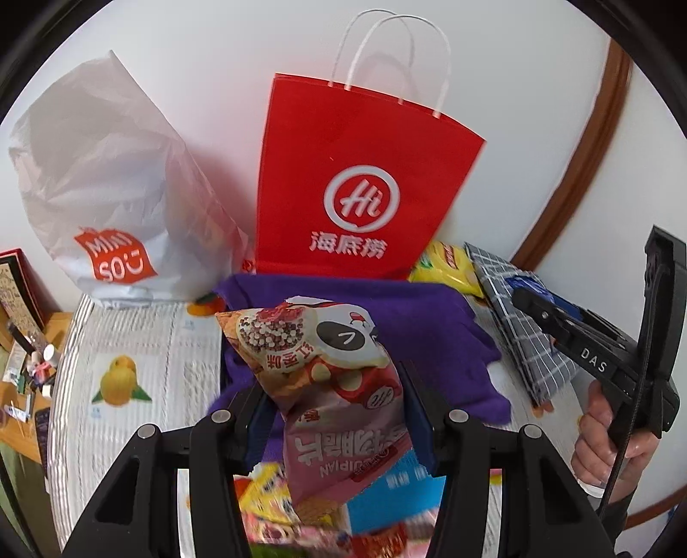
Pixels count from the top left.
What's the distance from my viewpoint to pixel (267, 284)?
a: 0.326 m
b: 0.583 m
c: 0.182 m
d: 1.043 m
a
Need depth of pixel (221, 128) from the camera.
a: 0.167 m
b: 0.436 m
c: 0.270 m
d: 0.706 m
c
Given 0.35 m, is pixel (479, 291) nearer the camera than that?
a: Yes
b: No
b
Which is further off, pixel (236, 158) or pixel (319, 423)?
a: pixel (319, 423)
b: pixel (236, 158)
b
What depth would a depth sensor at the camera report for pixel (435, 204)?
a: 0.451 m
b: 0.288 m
b
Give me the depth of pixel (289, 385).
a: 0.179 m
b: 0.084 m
b
